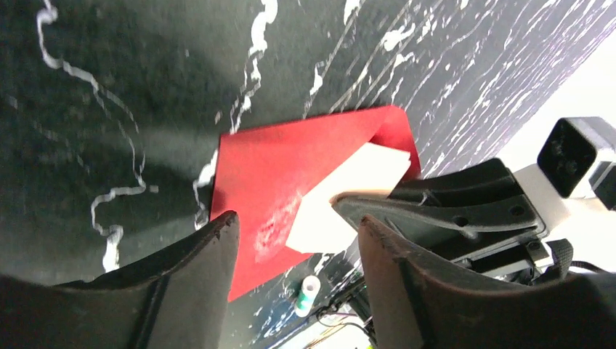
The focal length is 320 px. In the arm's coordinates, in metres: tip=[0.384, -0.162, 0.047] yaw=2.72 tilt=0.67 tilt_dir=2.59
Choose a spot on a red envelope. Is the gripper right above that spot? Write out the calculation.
Red envelope: at (279, 158)
Going straight down, the gripper lands at: (266, 180)
Gap right in the picture ≈ 0.008 m
Gap up in the picture ≈ 0.011 m
Picture right, in the arm's axes = (cos(yaw), sin(yaw)) = (cos(2.72), sin(2.72)) = (-0.912, 0.409)
Picture up, in the arm's axes = (-sin(yaw), cos(yaw)) = (-0.409, -0.912)
Move = gap right × picture right + gap up × picture up = 0.008 × (-0.912, 0.409) + 0.011 × (-0.409, -0.912) = (-0.012, -0.007) m
New position = tip + move = (0.384, -0.162) + (-0.012, -0.007) = (0.372, -0.169) m
Distance to move = √((-0.012)² + (-0.007)²) = 0.014 m
Lined up (within 0.02 m)? 0.014 < 0.02, so yes
